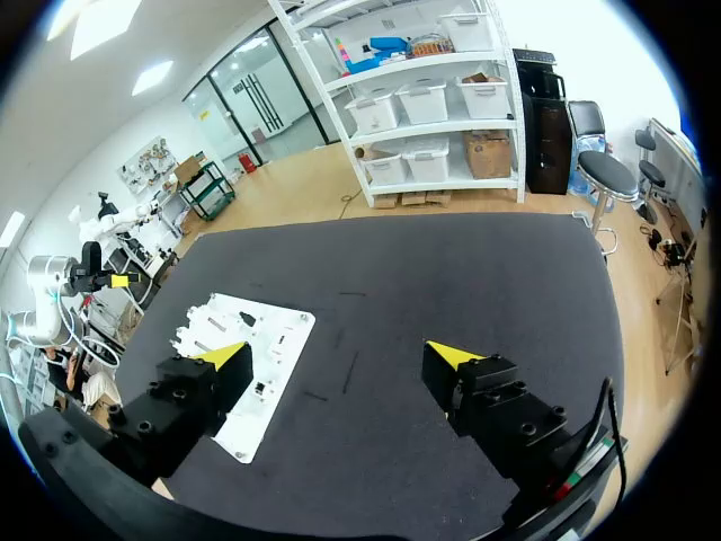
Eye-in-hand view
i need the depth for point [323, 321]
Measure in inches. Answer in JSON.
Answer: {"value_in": 13.8}
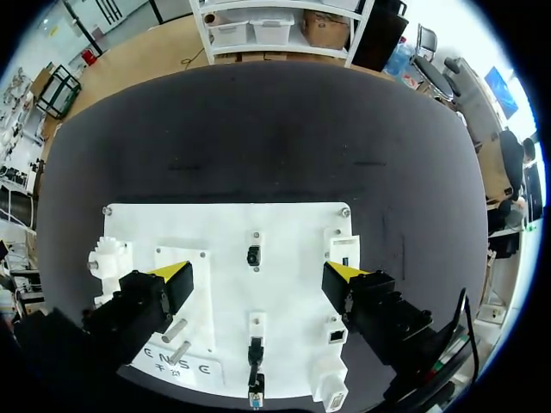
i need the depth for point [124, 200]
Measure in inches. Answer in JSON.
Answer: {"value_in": 7.1}
